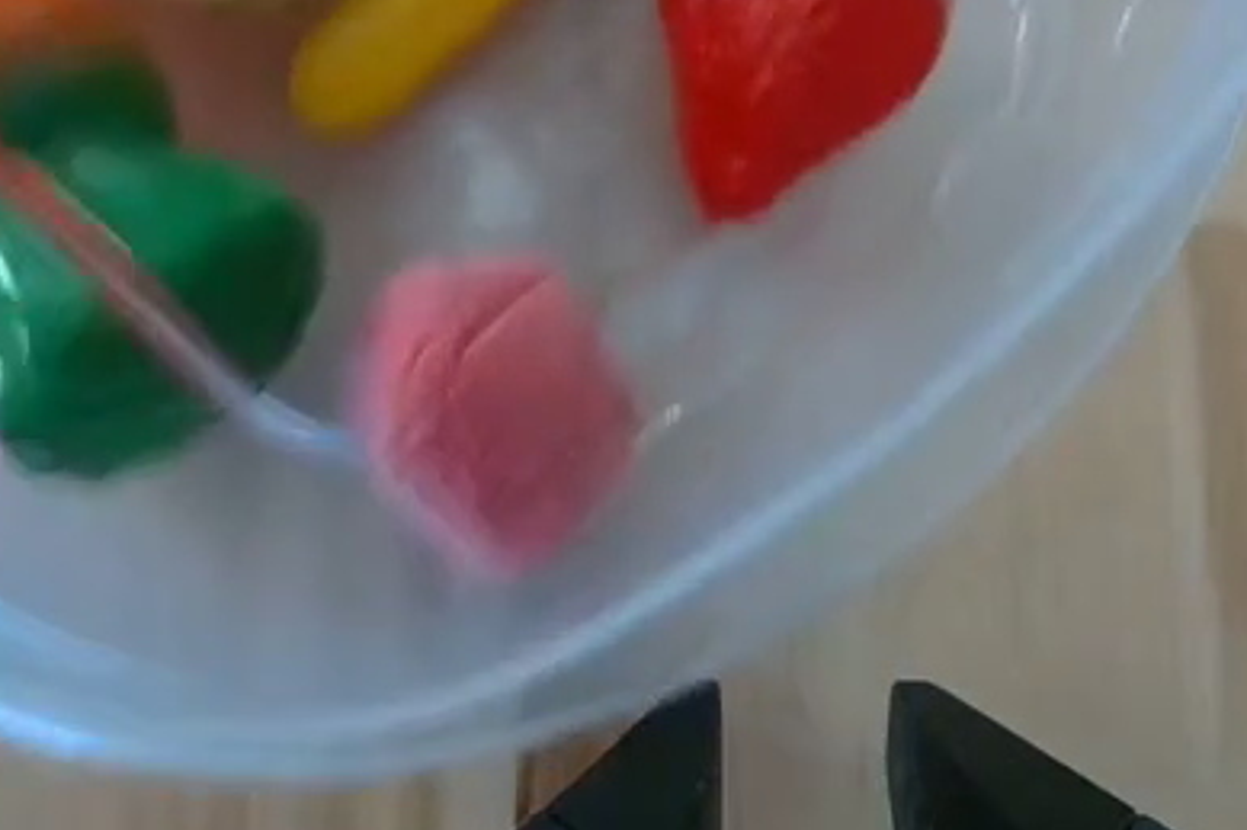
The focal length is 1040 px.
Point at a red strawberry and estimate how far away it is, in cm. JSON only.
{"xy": [803, 43], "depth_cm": 11.6}
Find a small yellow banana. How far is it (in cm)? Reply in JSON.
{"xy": [418, 14], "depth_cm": 11.9}
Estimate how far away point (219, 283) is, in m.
0.104
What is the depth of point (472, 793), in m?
0.123
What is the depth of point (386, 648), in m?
0.122
